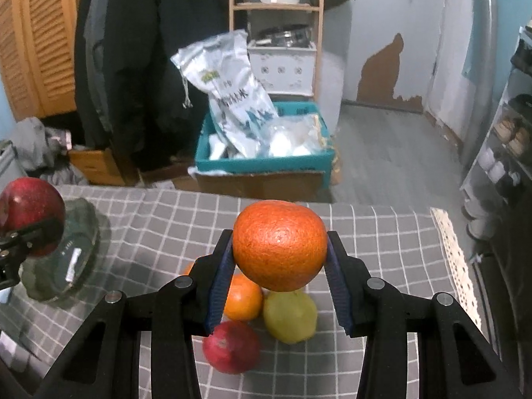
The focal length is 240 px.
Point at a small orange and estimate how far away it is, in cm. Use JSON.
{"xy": [245, 299], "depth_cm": 26.3}
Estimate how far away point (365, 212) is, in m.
0.405
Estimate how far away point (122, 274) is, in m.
0.301
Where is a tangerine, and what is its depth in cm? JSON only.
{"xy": [280, 239], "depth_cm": 9.7}
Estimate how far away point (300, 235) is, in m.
0.098
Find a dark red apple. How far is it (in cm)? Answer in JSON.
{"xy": [231, 350], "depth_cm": 21.2}
